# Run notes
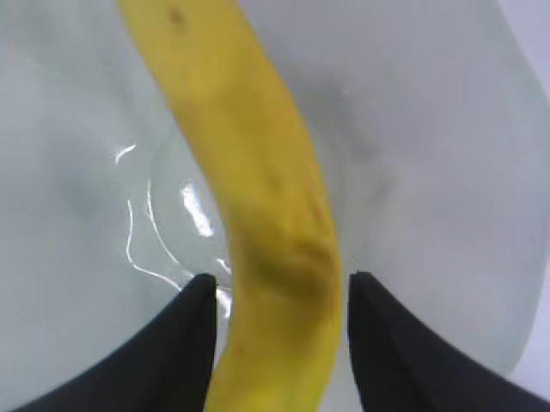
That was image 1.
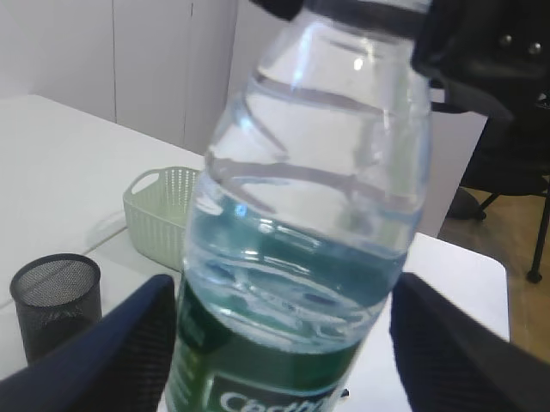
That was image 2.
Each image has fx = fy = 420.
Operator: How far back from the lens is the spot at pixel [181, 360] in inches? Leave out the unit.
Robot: 4.6
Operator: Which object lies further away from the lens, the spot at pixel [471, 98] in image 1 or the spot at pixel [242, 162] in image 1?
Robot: spot at pixel [471, 98] in image 1
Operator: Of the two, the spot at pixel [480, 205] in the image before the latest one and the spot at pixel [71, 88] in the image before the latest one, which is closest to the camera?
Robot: spot at pixel [71, 88] in the image before the latest one
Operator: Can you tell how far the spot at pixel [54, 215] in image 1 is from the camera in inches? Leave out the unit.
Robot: 6.7
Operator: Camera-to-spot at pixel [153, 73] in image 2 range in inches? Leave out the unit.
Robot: 59.6
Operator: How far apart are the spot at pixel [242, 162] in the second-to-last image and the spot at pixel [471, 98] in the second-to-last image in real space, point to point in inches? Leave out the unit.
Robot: 4.6
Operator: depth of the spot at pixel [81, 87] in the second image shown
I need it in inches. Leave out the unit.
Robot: 49.1
